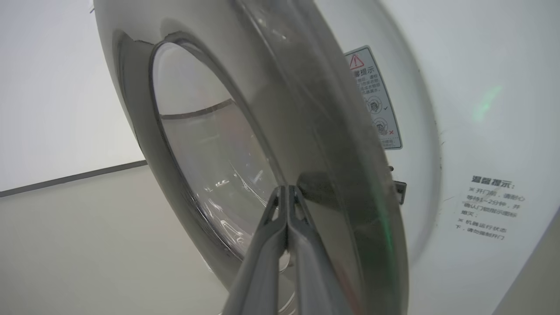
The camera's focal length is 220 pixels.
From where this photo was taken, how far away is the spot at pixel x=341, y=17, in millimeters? Estimated at 173 millimeters.
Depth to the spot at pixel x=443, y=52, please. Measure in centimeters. Somewhere near 14.3 centimeters.
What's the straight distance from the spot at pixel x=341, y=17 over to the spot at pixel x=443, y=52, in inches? 3.2 inches
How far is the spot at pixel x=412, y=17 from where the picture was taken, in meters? The depth is 0.144 meters.
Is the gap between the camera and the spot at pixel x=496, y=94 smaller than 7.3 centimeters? No.
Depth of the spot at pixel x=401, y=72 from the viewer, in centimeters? It's about 16.7 centimeters away.
